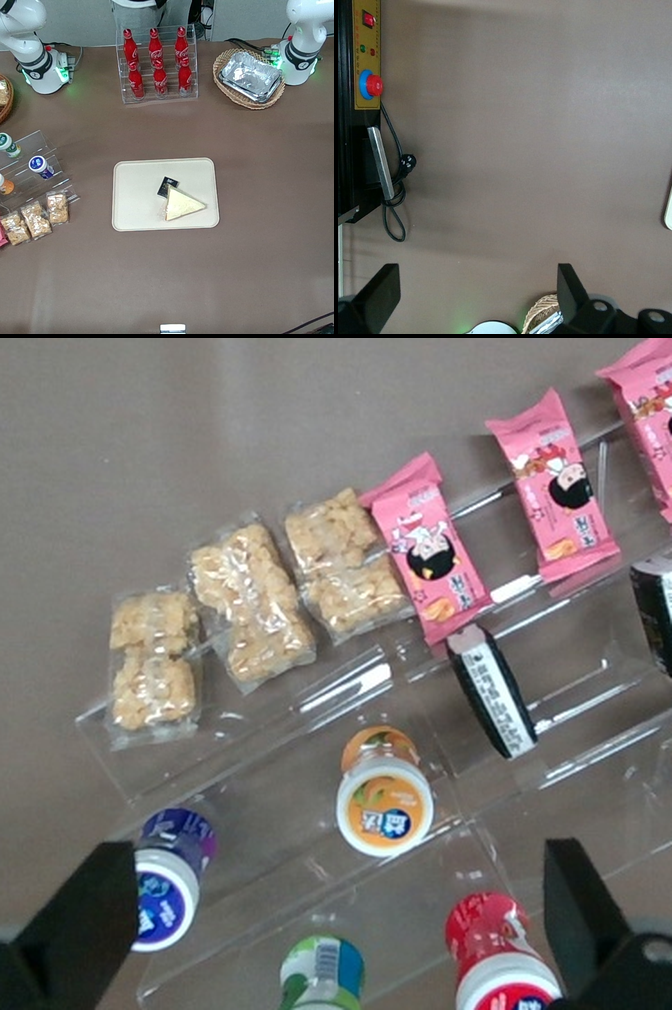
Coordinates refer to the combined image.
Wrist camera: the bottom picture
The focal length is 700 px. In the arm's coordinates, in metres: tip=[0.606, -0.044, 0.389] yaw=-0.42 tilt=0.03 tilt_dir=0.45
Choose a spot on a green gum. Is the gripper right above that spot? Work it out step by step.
Green gum: pixel (317, 980)
Where the gripper would land: (370, 631)
Error right in the image ~ -0.031 m
Error up in the image ~ -0.173 m
Image right, in the arm's axes = (cos(yaw), sin(yaw)) = (cos(-0.42), sin(-0.42)) = (0.913, -0.408)
Image up, in the arm's axes = (-sin(yaw), cos(yaw)) = (0.408, 0.913)
Move = error right * image right + error up * image up = -0.031 * (0.913, -0.408) + (-0.173) * (0.408, 0.913) = (-0.099, -0.145) m
Goal = tip + move = (0.606, -0.044) + (-0.099, -0.145) = (0.507, -0.189) m
Length of the move = sqrt((-0.099)**2 + (-0.145)**2) = 0.176 m
Lined up (within 0.02 m)? 0.176 >= 0.02, so no
